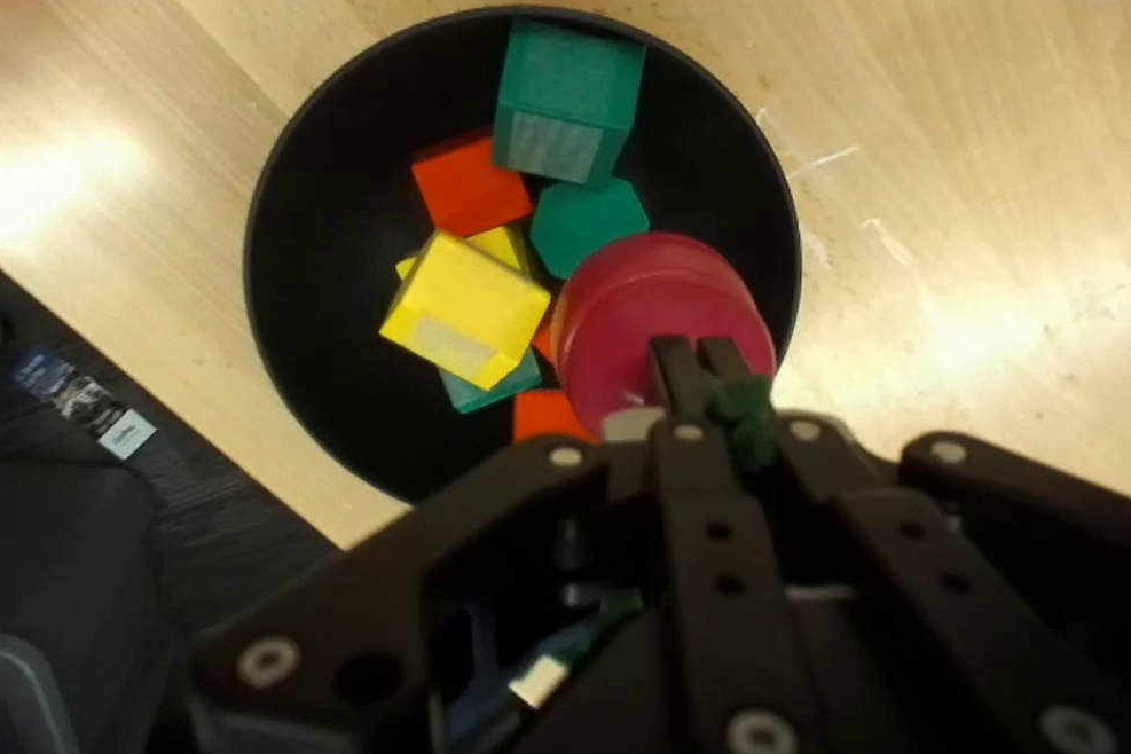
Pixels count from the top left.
Q1. Let's figure out how wide the yellow block at pixel (469,306) is.
A1. 4.5 centimetres.

Q2. From where this photo was taken, how far away is the black bowl at pixel (337,220)?
A2. 26.9 centimetres.

